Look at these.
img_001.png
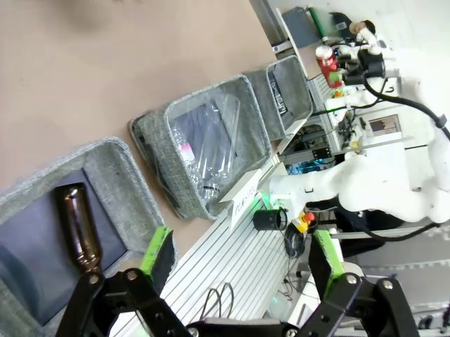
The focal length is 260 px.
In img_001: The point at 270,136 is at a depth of 732 millimeters.
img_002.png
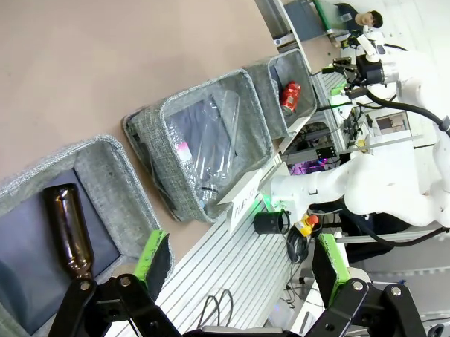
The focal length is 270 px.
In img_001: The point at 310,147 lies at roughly 2245 millimeters from the camera.
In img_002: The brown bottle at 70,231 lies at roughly 318 millimeters from the camera.
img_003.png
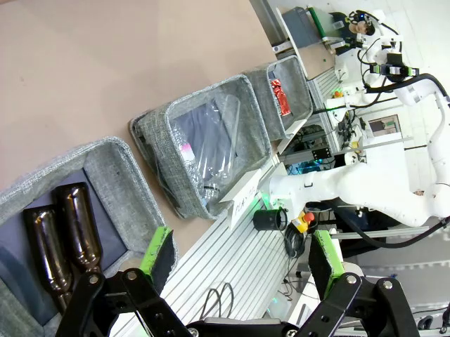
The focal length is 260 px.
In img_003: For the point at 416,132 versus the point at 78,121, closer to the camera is the point at 78,121.
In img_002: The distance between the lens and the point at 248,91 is 585 millimeters.
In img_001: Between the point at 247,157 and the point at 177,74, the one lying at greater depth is the point at 247,157.
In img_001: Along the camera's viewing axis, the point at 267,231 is 985 millimeters out.
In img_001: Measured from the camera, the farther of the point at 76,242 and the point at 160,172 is the point at 160,172.
